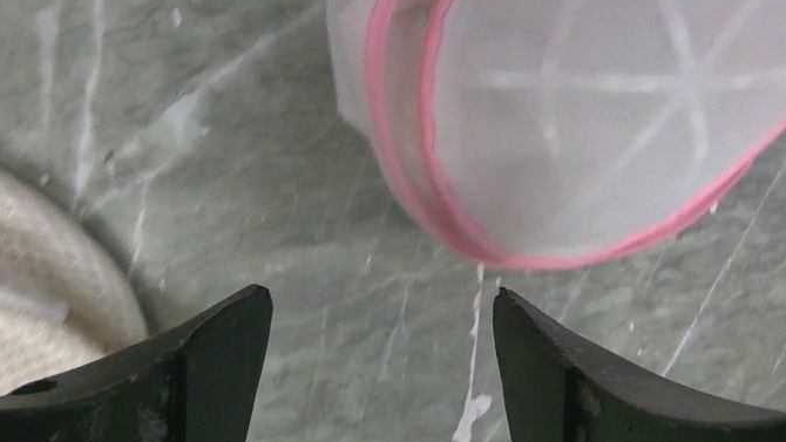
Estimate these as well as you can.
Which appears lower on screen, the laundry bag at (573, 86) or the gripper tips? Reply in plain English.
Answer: The gripper tips are lower in the photo.
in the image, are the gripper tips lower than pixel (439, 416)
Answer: No.
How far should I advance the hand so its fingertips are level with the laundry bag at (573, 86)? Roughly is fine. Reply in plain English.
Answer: 5 cm or so.
